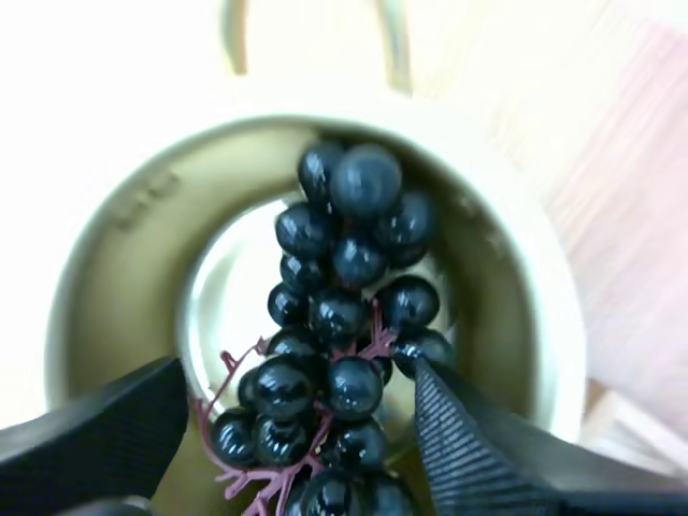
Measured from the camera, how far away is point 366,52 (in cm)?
18.9

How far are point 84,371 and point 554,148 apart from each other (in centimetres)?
20.3

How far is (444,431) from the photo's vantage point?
9.0 centimetres

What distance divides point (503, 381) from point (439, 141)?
81 mm

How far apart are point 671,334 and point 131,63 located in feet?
0.896

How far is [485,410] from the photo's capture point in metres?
0.082

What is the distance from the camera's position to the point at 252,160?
5.65 inches

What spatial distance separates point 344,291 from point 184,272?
0.254ft

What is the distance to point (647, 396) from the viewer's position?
0.177 m

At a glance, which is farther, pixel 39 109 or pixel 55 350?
pixel 39 109

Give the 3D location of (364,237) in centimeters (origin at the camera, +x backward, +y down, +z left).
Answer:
(-13.4, -0.8, -0.6)

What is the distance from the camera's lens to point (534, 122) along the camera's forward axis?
0.599ft

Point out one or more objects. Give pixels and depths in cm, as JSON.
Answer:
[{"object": "pot", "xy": [120, 220], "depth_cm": 13.4}, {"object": "grapes", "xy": [346, 306], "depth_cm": 14.2}]

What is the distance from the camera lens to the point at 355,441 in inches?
5.40

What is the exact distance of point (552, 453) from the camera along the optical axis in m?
0.065

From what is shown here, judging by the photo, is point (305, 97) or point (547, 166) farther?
point (547, 166)

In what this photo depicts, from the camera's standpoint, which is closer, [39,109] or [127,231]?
[127,231]

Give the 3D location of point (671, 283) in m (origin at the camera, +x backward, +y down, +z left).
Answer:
(-0.178, 0.009, -0.140)
